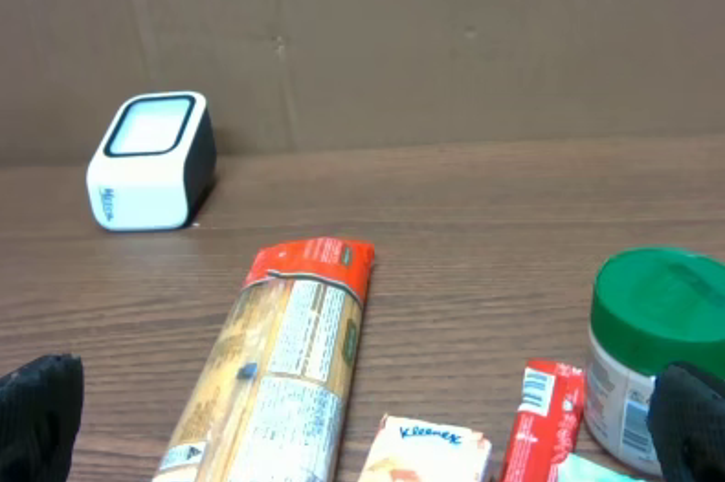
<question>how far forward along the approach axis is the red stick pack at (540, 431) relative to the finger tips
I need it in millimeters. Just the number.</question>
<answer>138</answer>
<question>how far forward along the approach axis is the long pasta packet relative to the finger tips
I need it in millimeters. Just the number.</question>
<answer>159</answer>
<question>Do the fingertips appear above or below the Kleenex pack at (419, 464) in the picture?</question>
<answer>above</answer>
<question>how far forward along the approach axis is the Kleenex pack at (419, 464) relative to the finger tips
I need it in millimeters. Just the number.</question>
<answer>108</answer>
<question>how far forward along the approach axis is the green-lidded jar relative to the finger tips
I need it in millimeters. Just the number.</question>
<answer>115</answer>
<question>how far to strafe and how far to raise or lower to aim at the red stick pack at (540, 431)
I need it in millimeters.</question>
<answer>82 right, then 163 down</answer>
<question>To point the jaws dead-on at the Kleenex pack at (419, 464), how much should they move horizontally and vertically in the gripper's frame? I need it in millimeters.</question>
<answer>21 right, then 150 down</answer>
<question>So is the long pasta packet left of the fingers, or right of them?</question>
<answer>left</answer>
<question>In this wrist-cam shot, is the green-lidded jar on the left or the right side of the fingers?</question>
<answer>right</answer>
